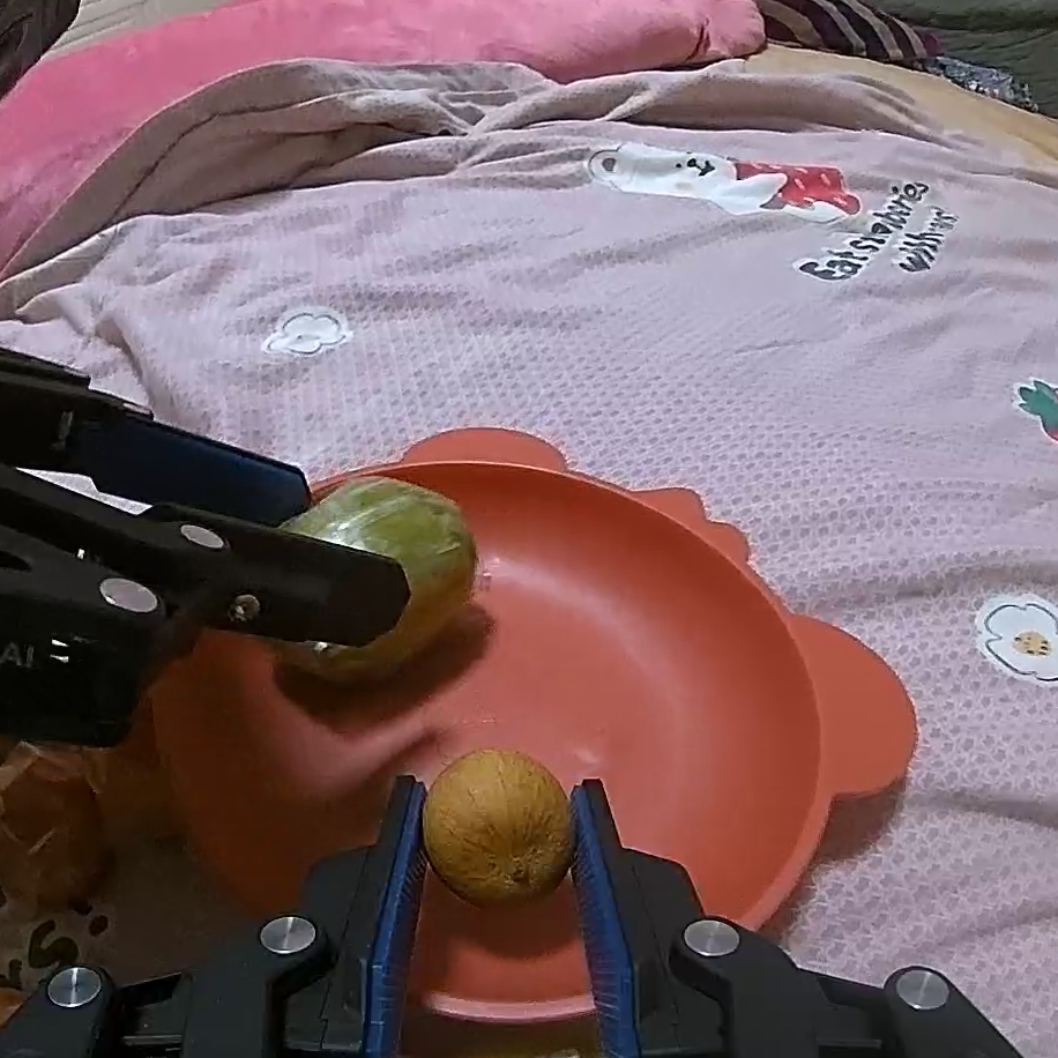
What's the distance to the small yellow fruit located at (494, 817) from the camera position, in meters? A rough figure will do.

It's 0.10 meters away.

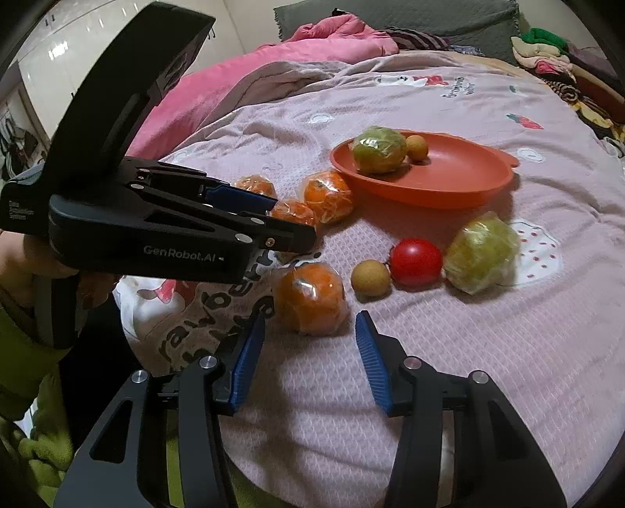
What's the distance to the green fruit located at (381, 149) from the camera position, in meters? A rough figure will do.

It's 0.17 meters away.

